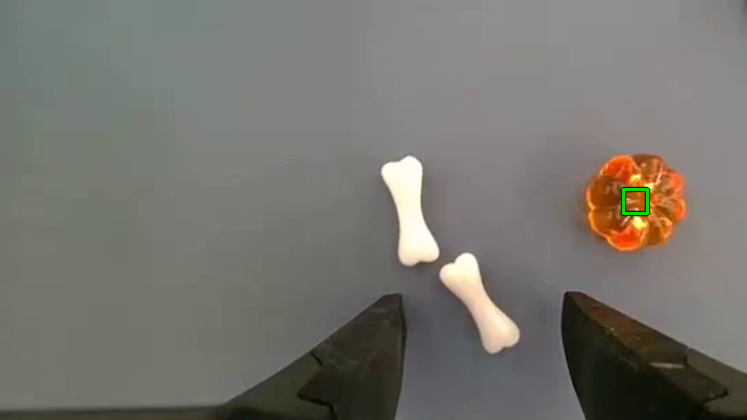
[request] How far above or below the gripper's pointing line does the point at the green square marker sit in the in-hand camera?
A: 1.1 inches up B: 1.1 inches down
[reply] A
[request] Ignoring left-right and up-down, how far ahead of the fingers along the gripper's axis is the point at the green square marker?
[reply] 0.3 inches.
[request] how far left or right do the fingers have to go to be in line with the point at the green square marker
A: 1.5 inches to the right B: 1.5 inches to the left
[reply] A
